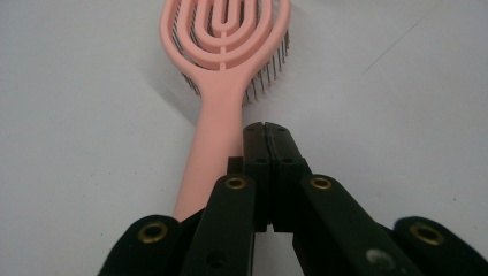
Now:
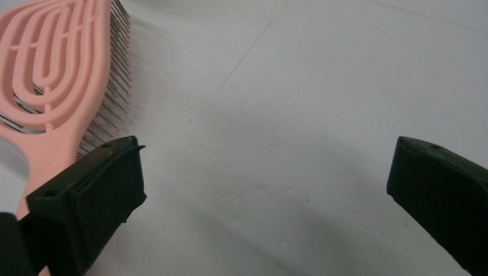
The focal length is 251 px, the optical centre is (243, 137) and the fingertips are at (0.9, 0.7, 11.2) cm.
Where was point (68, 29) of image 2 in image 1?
out of view
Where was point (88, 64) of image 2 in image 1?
[269, 18]
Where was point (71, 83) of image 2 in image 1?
[249, 32]
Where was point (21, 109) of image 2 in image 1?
[198, 47]
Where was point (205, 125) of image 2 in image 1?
[347, 103]
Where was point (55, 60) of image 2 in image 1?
[234, 10]
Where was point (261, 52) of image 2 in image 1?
[407, 48]
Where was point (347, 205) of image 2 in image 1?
out of view
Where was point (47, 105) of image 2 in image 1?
[223, 47]
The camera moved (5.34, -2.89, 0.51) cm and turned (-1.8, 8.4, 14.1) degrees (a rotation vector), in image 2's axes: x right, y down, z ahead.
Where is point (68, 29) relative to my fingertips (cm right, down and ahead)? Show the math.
Match in image 1: out of view, so can't triangulate
Estimated depth ≈ 13.8 cm
Right of the camera = (x - centre x) · depth / focal length = (68 - 243) · 13.8 / 251 = -9.6 cm
Down from the camera = (y - centre y) · depth / focal length = (29 - 137) · 13.8 / 251 = -5.9 cm
From the fingertips = (right, down, depth) - fingertips = (-9.6, -5.9, 13.8) - (0.9, 0.7, 11.2) = (-10.5, -6.6, 2.6) cm
Between the fingers? no
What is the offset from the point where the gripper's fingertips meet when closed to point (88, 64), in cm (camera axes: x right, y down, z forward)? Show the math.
Match in image 1: (269, 18)
Lens distortion: small
Corrected for the turn = (269, 18) rotated by (1.8, -8.4, -14.1) degrees = (201, 9)
Parallax in x = 201 - 88 = 113 px
Pixels from centre = 201 - 243 = -42 px
Depth = (focal length · move right - pixels from centre · move ahead) / parallax = (251 · 5.34 - (-42) · 0.51) / 113 = (1340.34 - (-21.42)) / 113 = 1361.76 / 113 = 12.1 cm
Right of the camera = (x - centre x) · depth / focal length = (88 - 243) · 12.1 / 251 = -7.5 cm
Down from the camera = (y - centre y) · depth / focal length = (64 - 137) · 12.1 / 251 = -3.5 cm
From the fingertips = (right, down, depth) - fingertips = (-7.5, -3.5, 12.1) - (0.9, 0.7, 11.2) = (-8.4, -4.2, 0.9) cm
Between the fingers? no
